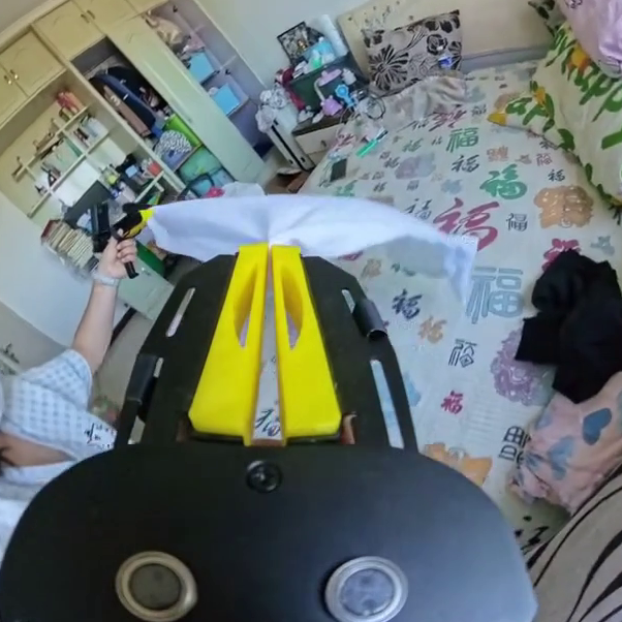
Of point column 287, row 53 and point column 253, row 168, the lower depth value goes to point column 287, row 53.
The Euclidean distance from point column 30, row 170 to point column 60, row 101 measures 2.5 feet.
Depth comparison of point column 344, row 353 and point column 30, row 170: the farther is point column 30, row 170.
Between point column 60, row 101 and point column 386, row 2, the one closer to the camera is point column 386, row 2.
